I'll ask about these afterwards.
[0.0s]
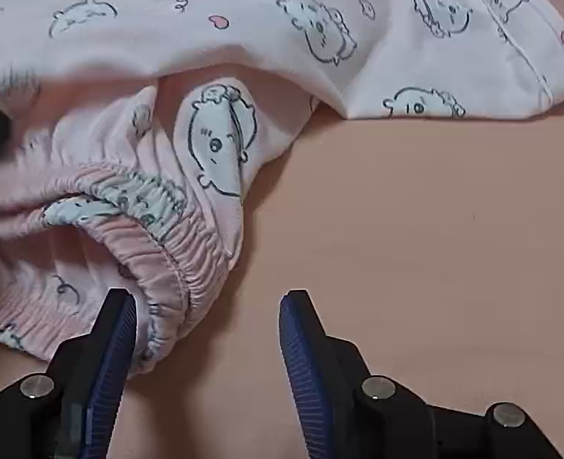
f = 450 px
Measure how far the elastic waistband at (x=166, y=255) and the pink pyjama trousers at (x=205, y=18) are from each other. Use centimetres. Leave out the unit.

10.6

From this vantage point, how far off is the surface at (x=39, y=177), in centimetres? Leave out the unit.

14.5

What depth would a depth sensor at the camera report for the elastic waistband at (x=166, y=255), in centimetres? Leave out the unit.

13.7

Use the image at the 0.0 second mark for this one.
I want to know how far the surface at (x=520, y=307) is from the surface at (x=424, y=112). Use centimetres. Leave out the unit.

9.5

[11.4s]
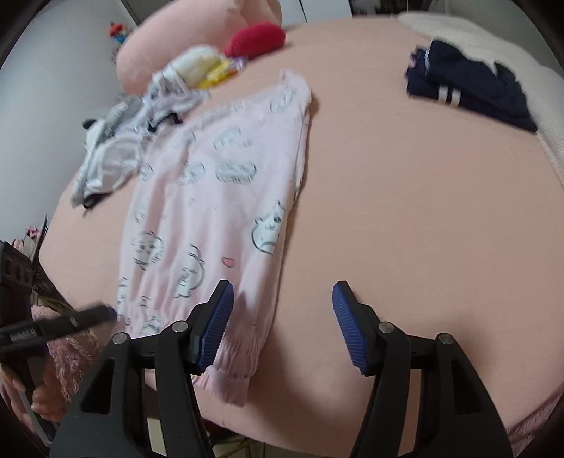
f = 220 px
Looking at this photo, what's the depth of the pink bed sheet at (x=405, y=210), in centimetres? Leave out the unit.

13.6

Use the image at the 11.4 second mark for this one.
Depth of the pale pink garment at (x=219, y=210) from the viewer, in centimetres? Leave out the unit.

16.7

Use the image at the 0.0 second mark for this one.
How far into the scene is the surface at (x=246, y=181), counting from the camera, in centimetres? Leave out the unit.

16.8

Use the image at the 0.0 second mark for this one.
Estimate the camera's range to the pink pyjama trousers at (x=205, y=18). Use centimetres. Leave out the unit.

17.6

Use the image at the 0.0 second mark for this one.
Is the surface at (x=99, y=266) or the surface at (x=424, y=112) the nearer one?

surface at (x=99, y=266)

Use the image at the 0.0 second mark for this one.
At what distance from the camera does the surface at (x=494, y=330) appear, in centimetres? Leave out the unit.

15.7

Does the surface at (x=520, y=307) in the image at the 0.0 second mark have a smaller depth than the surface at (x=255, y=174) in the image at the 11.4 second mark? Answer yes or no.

Yes.

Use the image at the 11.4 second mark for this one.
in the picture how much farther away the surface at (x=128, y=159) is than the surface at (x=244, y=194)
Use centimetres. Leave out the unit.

13.3

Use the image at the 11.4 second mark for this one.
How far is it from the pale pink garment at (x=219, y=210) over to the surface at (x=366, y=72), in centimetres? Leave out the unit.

31.2

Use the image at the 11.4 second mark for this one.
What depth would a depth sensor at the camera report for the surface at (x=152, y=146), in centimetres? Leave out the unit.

31.3

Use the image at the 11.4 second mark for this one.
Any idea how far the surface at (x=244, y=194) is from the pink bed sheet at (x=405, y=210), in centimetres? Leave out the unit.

12.4

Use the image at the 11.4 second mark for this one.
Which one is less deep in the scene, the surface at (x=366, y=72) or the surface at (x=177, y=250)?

surface at (x=177, y=250)

